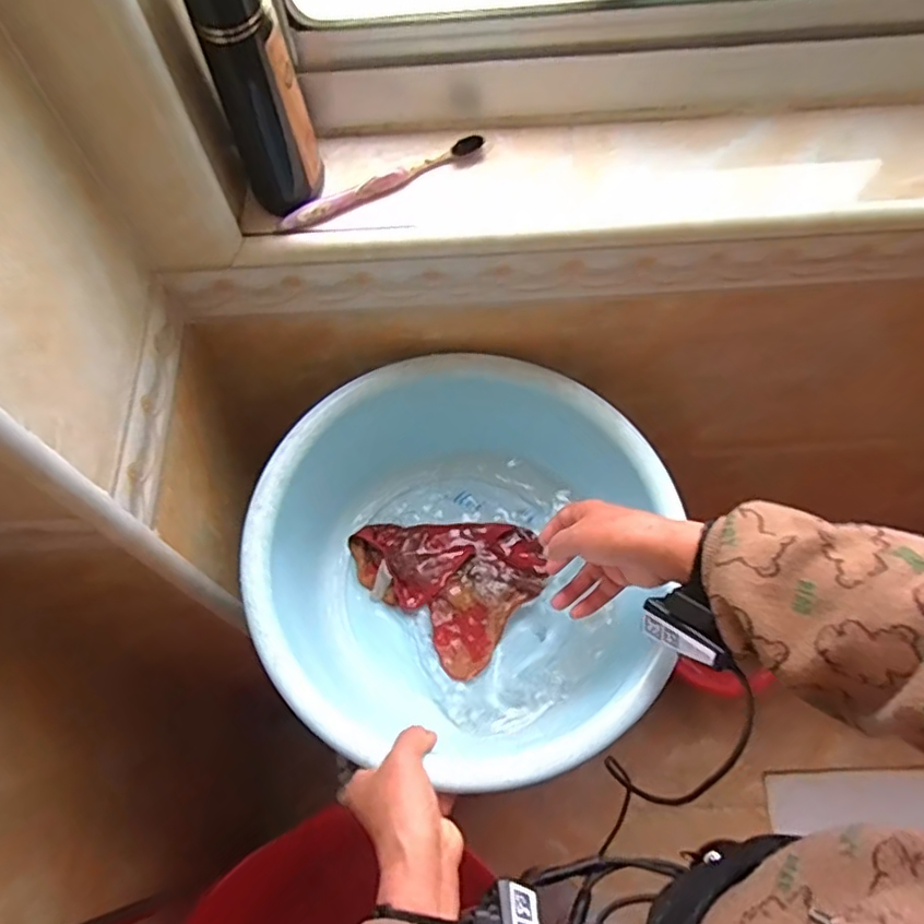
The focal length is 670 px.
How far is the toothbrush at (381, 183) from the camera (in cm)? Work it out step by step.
Edges: (278, 229), (485, 141)
Real size across the view ~ 18.6 cm
Apparent size = sqrt((485 - 278)**2 + (229 - 141)**2) = 225 px
Depth = focal length * real size / apparent size = 670 * 18.6 / 225 = 55.4 cm
